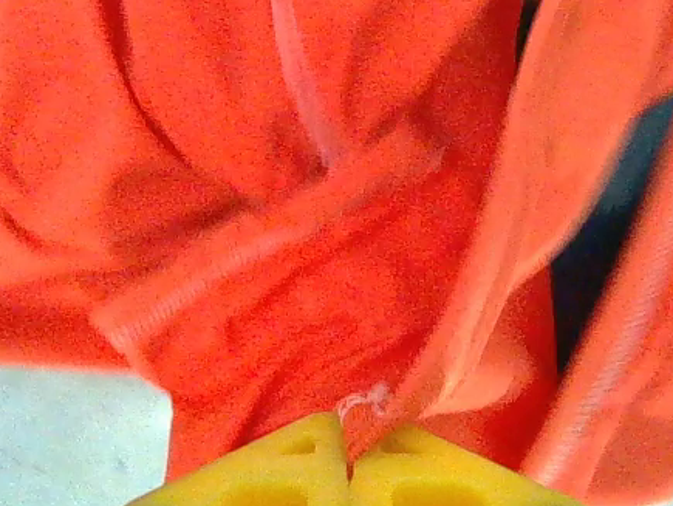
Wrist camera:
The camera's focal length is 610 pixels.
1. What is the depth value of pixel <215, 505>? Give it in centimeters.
Maybe 6.9 cm.
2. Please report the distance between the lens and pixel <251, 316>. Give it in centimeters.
Its depth is about 21.3 cm.
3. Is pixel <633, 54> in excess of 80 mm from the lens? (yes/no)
yes
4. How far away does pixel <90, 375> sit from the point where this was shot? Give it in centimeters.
Close to 24.6 cm.
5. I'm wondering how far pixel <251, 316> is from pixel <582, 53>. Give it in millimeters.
The distance is about 135 mm.
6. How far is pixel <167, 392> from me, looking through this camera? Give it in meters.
0.222 m or so.
